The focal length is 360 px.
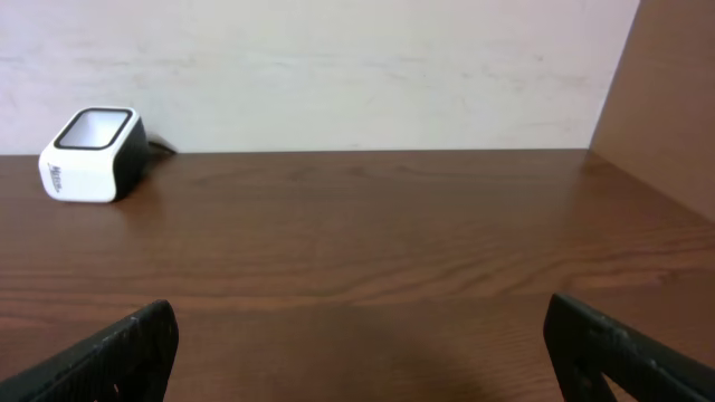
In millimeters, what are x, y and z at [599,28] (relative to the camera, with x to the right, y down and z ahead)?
(406, -283, 594)

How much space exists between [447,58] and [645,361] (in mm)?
585

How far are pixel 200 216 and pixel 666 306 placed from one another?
50.3 cm

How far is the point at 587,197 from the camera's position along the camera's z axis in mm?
532

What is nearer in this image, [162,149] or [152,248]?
[152,248]

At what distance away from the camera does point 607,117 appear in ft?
2.16

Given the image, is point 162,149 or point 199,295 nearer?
point 199,295

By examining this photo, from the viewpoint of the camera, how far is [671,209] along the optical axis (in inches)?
20.26

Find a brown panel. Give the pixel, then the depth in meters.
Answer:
[670,101], 0.544 meters

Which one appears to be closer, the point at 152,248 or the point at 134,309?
the point at 134,309

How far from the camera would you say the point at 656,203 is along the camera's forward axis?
526 mm

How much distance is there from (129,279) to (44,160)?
213 mm

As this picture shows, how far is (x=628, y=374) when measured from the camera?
67mm

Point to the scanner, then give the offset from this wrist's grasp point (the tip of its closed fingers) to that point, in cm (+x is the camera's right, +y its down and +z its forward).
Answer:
(92, 155), offset (-31.3, -8.7, 33.5)

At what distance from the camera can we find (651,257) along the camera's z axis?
41.1 cm

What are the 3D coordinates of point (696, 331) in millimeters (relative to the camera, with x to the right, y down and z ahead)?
(304, 117, 319)

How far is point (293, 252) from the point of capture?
15.25 inches

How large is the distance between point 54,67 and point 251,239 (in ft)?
1.31

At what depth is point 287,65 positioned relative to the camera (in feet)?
1.81
